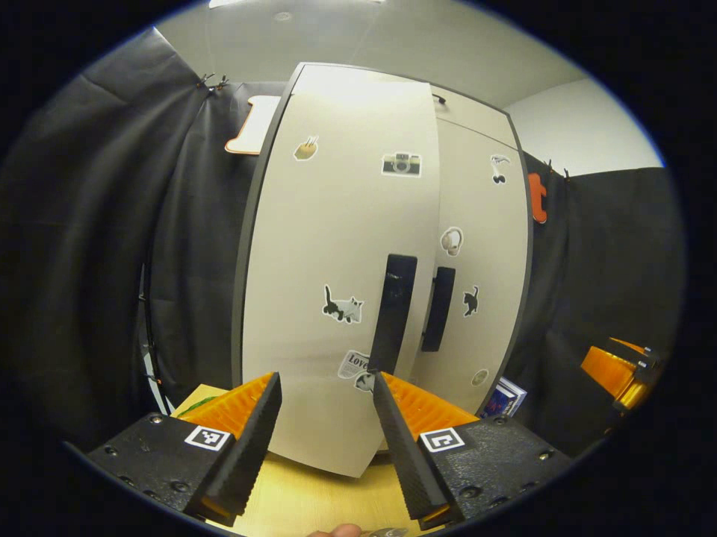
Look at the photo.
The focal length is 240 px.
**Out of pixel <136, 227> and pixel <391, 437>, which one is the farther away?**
pixel <136, 227>

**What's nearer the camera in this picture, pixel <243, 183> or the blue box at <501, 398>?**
blue box at <501, 398>

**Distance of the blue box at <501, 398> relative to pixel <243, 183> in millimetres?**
968

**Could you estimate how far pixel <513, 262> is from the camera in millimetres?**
330

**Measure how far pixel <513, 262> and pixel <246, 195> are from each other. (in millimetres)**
713

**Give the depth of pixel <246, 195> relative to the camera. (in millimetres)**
641

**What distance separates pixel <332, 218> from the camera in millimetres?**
236

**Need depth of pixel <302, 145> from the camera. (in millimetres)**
239

